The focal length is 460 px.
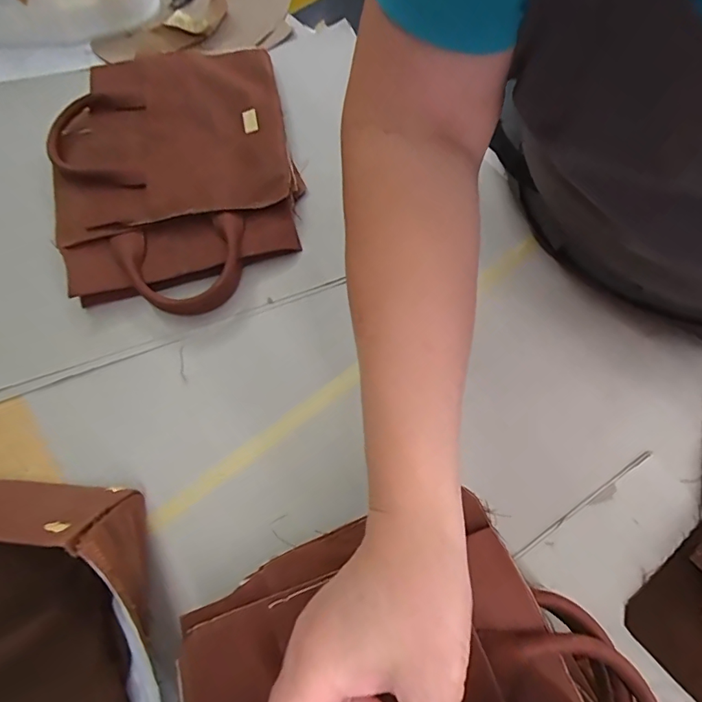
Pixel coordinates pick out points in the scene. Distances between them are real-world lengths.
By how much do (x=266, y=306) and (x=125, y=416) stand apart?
17.5 cm

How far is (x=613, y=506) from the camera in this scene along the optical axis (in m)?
0.388

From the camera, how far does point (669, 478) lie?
39.4cm

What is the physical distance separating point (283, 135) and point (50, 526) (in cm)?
43.9

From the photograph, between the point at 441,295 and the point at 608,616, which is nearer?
the point at 441,295

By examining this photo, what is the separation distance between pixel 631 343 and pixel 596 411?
8.2cm

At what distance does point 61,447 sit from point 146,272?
18.4 cm

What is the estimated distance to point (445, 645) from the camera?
7.18 inches

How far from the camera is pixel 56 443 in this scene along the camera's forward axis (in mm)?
436

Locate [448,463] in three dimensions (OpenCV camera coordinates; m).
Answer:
(0.046, 0.053, 0.217)

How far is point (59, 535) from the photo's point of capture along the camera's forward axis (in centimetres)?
30.5

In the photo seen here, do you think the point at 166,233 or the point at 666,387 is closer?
the point at 666,387

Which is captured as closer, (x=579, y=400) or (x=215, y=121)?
(x=579, y=400)

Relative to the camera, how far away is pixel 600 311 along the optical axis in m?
0.454

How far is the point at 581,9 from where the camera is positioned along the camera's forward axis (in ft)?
0.608

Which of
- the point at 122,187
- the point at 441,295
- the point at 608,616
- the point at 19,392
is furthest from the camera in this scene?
the point at 122,187

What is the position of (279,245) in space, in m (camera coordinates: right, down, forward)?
(-0.076, -0.112, 0.486)

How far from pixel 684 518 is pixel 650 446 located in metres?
0.061

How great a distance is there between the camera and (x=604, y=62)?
0.629 feet

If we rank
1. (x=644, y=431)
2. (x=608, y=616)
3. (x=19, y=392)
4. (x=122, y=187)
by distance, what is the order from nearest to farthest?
1. (x=608, y=616)
2. (x=644, y=431)
3. (x=19, y=392)
4. (x=122, y=187)

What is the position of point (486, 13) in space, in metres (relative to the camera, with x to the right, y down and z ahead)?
(0.059, -0.147, 0.200)

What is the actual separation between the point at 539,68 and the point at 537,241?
0.909 ft

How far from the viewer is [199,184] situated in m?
0.473
